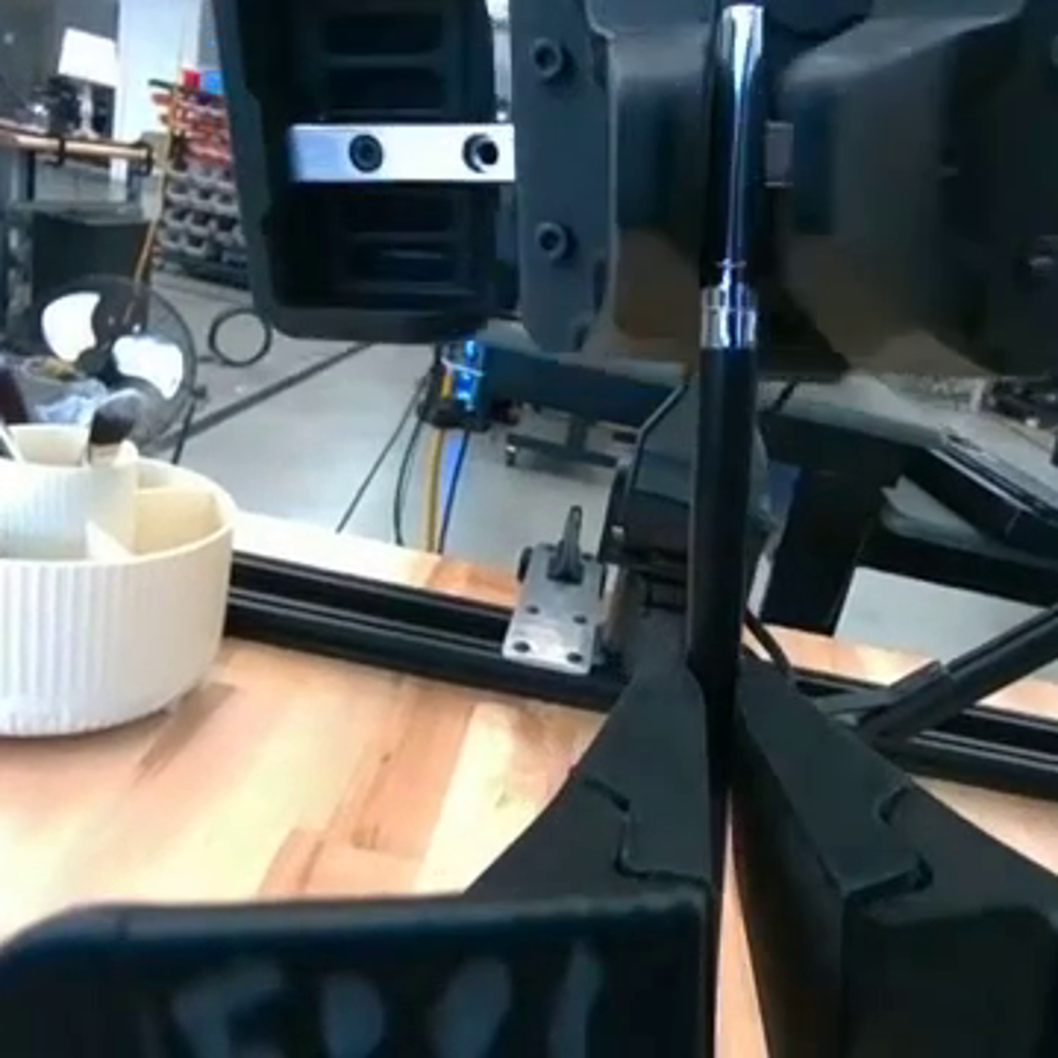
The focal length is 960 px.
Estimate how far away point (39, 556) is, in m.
0.400
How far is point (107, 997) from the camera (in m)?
0.036
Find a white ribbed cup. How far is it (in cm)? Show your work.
Position in the image: (33, 612)
Opposite edges: (39, 424), (39, 736)
Span in pixels = 736 - 424 = 312 px
Actual span ~ 13.0 cm
Distance = focal length * actual span / span in pixels = 960 * 13.0 / 312 = 40.0 cm
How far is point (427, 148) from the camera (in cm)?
15.0
